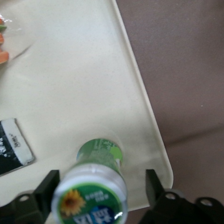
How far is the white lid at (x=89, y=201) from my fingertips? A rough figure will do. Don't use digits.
Four centimetres.

